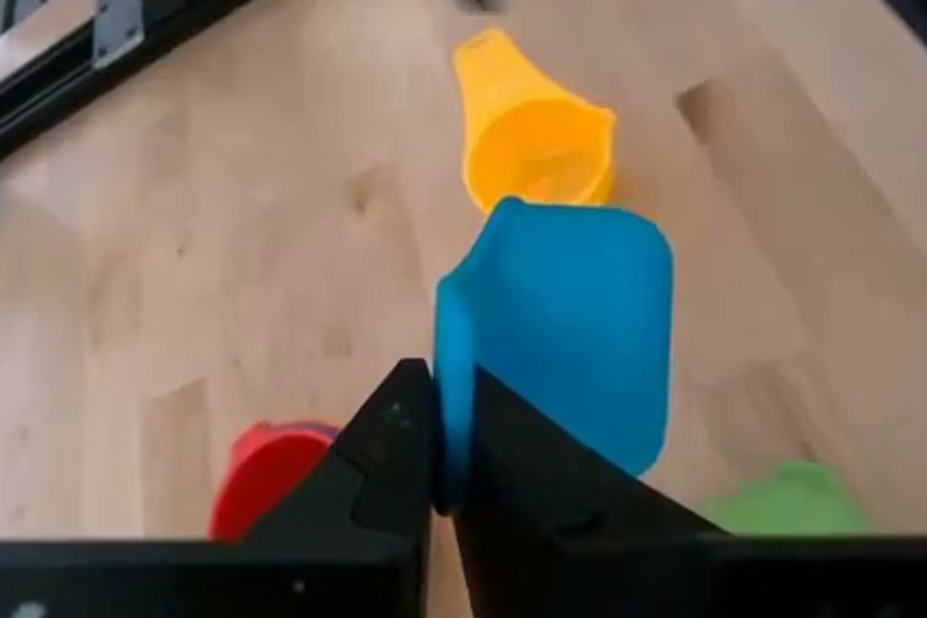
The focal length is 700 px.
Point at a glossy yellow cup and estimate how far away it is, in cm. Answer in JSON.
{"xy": [540, 135], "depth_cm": 32.8}
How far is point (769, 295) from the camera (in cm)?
27.4
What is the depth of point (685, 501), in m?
0.260
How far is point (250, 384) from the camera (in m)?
0.380
